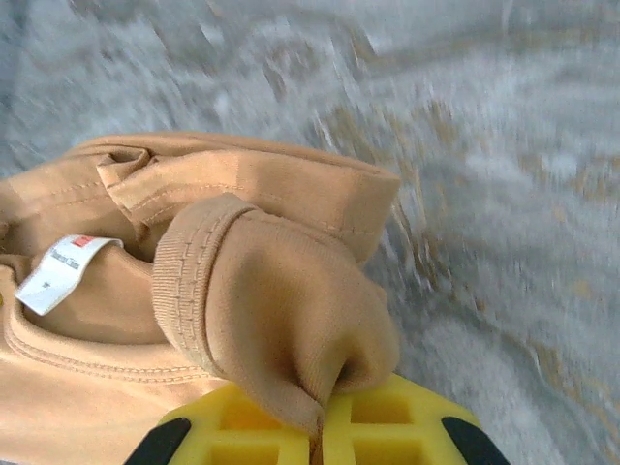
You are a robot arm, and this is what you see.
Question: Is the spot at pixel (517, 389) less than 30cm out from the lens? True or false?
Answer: True

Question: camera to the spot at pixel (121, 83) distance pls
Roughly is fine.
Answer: Depth: 38cm.

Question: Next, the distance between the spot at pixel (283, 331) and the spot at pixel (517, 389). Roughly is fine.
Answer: Around 19cm.

